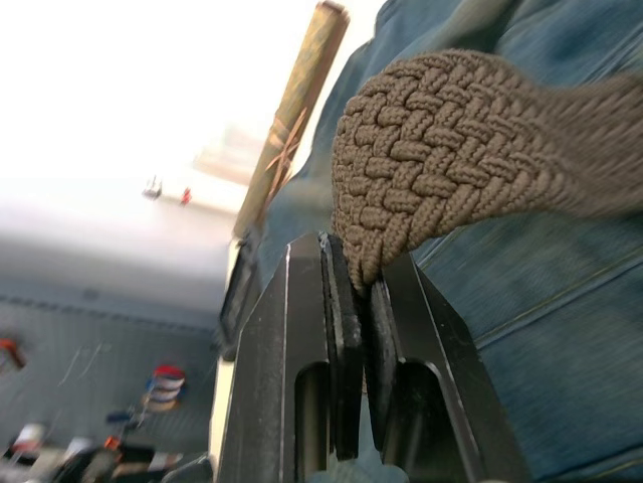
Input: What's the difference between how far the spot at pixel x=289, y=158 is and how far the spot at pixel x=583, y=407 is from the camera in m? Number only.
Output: 0.502
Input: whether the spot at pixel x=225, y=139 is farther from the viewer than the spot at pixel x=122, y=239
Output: No
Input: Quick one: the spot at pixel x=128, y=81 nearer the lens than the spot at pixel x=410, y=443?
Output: No
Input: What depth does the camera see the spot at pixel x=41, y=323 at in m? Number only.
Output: 0.862
